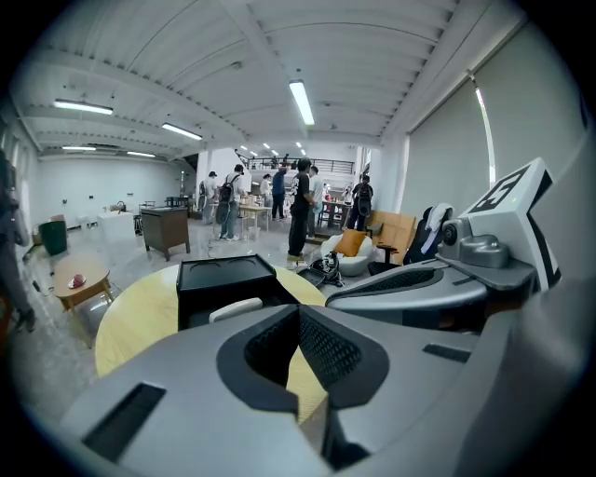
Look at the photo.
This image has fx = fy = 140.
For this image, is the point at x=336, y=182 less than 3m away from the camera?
no

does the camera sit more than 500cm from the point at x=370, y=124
no

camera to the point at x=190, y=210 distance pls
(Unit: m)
4.520m

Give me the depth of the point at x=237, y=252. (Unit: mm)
2447mm

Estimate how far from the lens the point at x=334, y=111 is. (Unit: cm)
240.4cm

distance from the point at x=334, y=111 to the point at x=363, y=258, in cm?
310.0cm

